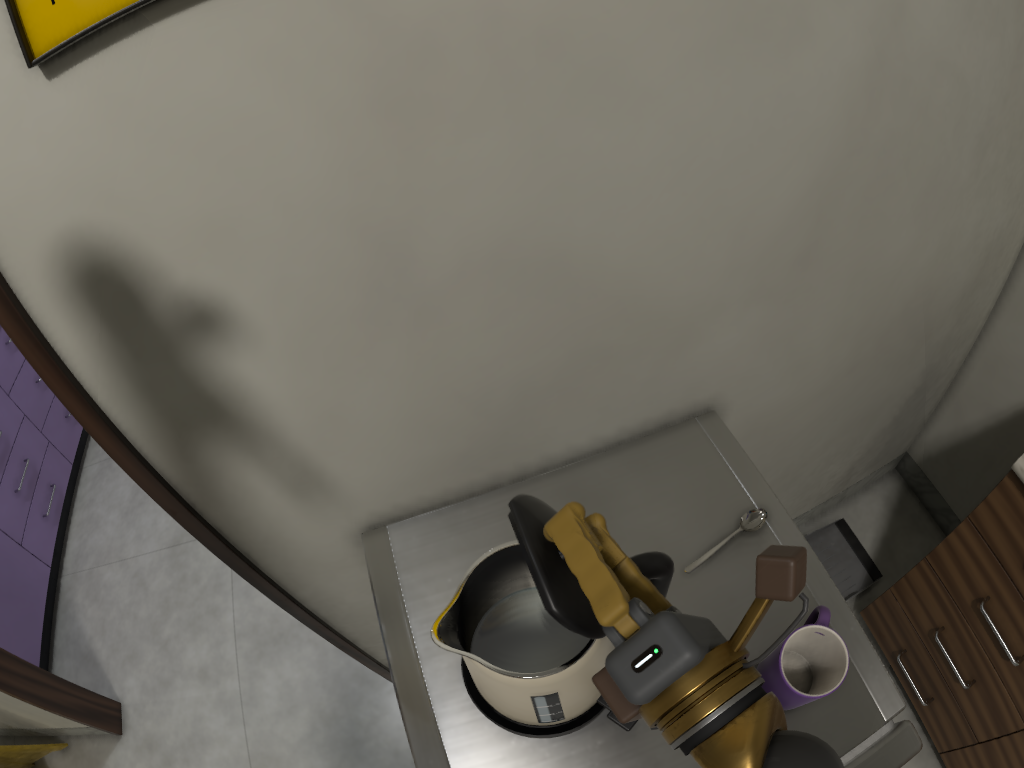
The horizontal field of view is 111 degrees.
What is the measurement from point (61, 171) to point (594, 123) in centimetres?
43.0

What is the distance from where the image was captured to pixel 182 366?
424 mm

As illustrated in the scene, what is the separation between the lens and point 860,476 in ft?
4.537

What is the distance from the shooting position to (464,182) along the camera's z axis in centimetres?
40.3

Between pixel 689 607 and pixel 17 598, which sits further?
pixel 17 598

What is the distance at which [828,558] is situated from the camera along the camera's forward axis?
1355mm

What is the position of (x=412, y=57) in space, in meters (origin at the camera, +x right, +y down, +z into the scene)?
(-0.071, -0.232, 0.320)

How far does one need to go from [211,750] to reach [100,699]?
17.29 inches

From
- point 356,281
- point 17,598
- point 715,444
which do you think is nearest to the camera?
point 356,281

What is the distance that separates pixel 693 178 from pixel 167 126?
459mm

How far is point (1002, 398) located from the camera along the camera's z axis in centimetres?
101.1

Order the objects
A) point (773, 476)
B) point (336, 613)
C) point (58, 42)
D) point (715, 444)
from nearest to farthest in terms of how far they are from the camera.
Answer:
1. point (58, 42)
2. point (715, 444)
3. point (336, 613)
4. point (773, 476)

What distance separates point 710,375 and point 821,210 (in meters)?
0.274

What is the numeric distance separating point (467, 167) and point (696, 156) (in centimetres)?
22.3

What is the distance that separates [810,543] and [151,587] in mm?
2266

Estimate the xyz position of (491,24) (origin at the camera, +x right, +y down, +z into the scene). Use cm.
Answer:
(-1.5, -25.9, 31.8)

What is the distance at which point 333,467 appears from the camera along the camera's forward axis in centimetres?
58.3

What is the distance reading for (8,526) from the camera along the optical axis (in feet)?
4.244

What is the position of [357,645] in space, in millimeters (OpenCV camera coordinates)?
(-324, 548, 978)

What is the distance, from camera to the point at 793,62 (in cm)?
39.8

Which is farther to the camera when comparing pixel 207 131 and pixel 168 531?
pixel 168 531

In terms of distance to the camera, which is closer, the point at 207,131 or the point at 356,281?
the point at 207,131

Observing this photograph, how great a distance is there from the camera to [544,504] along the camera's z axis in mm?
383
